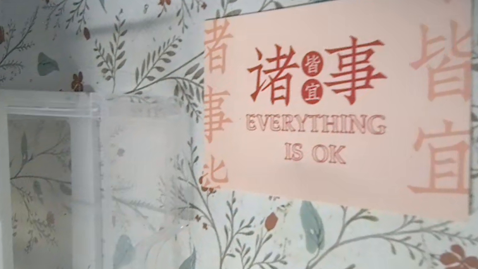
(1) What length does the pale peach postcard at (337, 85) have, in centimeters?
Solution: 14.0cm
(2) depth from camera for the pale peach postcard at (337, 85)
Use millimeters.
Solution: 208mm
